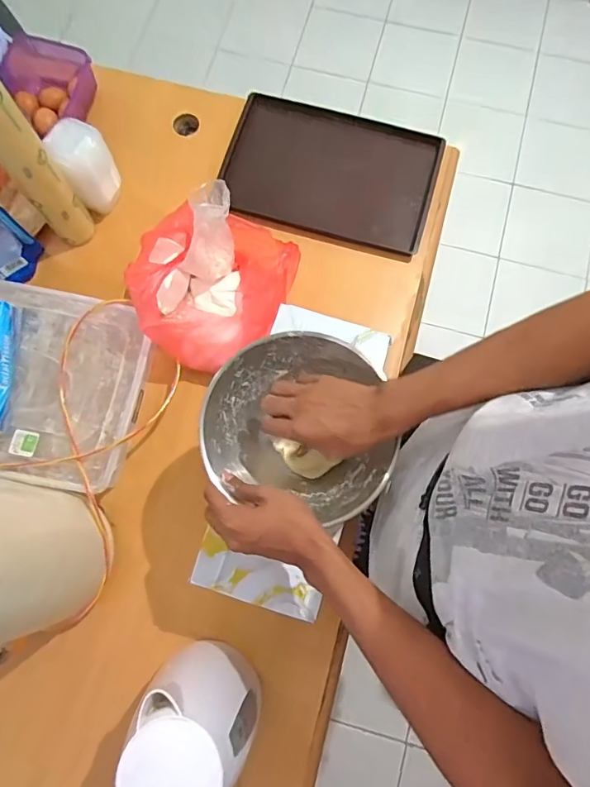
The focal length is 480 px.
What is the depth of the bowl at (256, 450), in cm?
57.3
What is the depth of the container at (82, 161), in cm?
77.1
